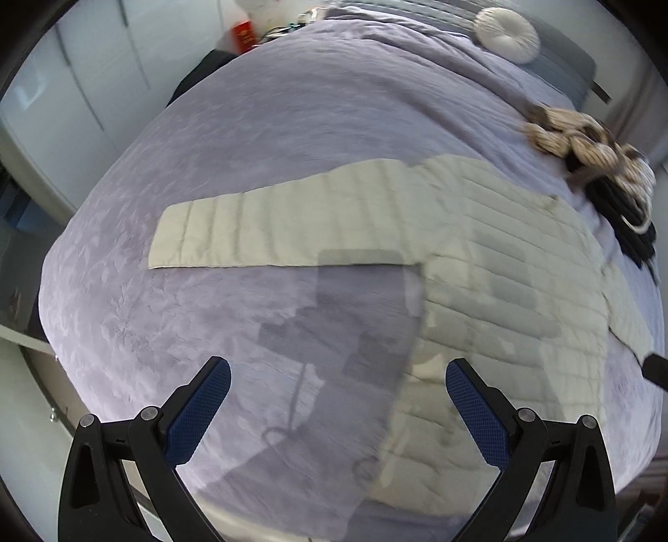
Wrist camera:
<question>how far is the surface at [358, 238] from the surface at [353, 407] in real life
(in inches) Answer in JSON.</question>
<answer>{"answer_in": 7.7}</answer>
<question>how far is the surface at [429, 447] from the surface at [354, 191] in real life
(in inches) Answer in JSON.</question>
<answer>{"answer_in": 12.6}</answer>
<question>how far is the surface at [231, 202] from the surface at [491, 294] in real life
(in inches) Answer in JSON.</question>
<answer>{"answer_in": 14.5}</answer>
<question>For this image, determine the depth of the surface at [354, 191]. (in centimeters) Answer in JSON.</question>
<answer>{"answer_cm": 33.4}</answer>
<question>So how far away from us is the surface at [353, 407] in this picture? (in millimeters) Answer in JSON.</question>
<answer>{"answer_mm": 241}</answer>
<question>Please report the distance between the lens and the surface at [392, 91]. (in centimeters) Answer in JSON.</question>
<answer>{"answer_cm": 49.3}</answer>
